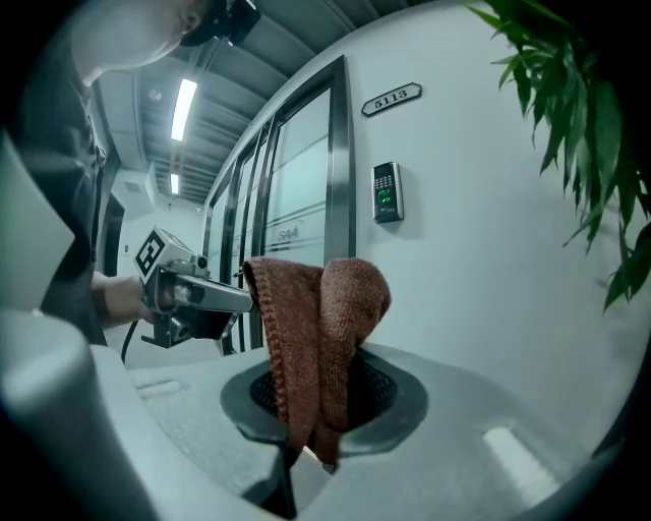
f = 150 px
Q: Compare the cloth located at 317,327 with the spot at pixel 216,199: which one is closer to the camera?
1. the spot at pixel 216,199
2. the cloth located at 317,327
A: 2
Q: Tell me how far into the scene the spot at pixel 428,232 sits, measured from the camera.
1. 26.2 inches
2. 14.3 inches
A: 2
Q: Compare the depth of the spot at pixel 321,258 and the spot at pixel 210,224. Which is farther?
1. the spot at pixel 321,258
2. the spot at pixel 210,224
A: 2
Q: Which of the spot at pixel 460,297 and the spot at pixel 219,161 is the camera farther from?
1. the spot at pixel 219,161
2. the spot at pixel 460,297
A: 1
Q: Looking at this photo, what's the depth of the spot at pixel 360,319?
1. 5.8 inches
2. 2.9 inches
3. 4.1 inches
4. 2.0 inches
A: 2
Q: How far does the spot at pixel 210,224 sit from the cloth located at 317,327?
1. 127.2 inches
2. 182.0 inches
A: 2
